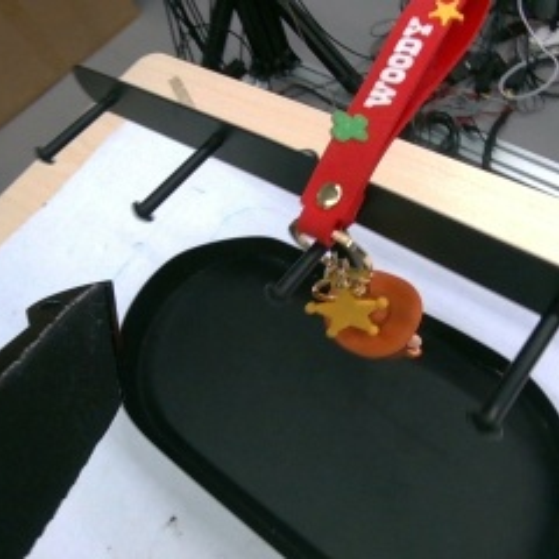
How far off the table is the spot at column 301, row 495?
Around 0.0 cm
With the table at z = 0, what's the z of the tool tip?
Around 21.3 cm
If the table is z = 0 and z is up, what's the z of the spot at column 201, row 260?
Around 1.9 cm
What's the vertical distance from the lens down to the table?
Around 31.3 cm
